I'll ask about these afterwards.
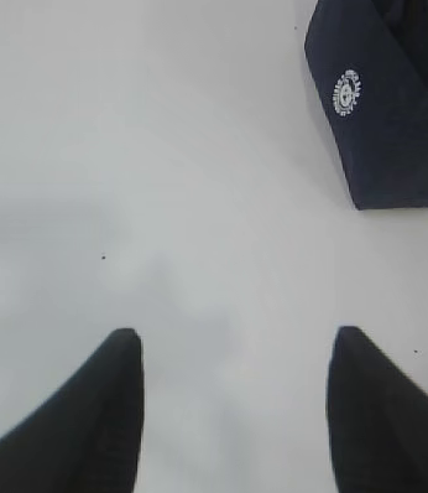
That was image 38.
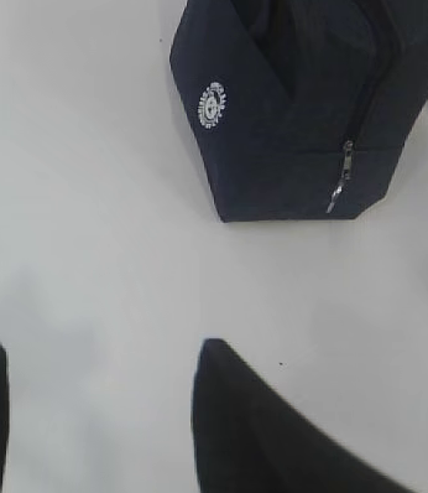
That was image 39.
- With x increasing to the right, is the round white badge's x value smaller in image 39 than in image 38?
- yes
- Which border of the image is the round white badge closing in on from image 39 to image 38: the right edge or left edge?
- right edge
